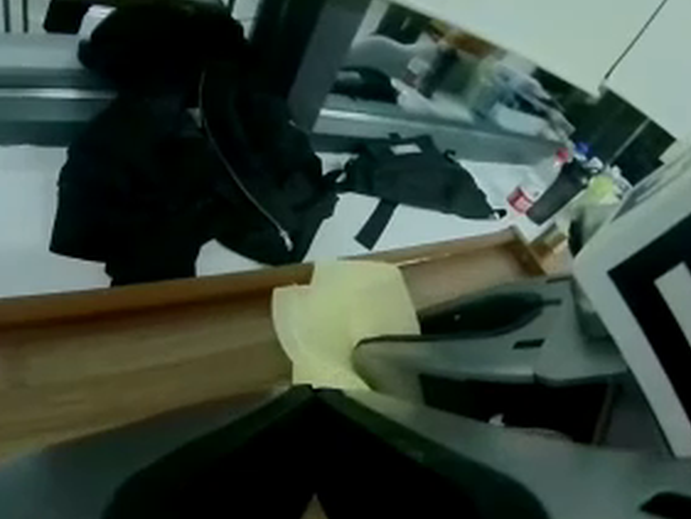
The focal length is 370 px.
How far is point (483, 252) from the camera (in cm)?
28.2
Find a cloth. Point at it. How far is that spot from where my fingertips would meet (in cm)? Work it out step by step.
Where the fingertips would meet: pixel (329, 380), depth ≈ 11.0 cm
Cloth: pixel (343, 318), depth ≈ 18.3 cm
Ahead = object depth - fingertip depth = 18.3 - 11.0 = 7.3 cm
Right of the fingertips ≈ 1.2 cm
Down from the fingertips ≈ 0.2 cm
Straight-line distance = √(ahead² + right² + down²) = √(7.3² + 1.2² + 0.2²) = 7.4 cm
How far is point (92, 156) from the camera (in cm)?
45.8
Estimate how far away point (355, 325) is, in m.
0.181
